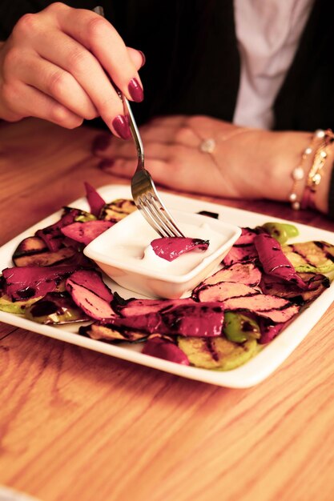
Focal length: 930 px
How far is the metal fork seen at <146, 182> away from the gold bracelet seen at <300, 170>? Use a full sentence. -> The straight-line distance between the metal fork seen at <146, 182> and the gold bracelet seen at <300, 170> is 16.8 centimetres.
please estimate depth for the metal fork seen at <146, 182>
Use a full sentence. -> In this image, the depth of the metal fork seen at <146, 182> is roughly 62.7 centimetres.
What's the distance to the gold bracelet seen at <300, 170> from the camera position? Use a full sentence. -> Seen from the camera, the gold bracelet seen at <300, 170> lies at a depth of 74.3 centimetres.
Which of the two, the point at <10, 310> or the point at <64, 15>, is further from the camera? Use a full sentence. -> Between the point at <64, 15> and the point at <10, 310>, the one that lies farther from the camera is the point at <64, 15>.
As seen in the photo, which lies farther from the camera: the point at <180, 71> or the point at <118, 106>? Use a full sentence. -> Out of the point at <180, 71> and the point at <118, 106>, the one further from the camera is the point at <180, 71>.
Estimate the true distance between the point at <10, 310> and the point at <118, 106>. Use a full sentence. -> The point at <118, 106> lies at a distance from the point at <10, 310> of about 17.5 centimetres.
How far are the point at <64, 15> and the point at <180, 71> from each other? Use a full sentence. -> The point at <180, 71> lies at a distance from the point at <64, 15> of about 28.4 centimetres.
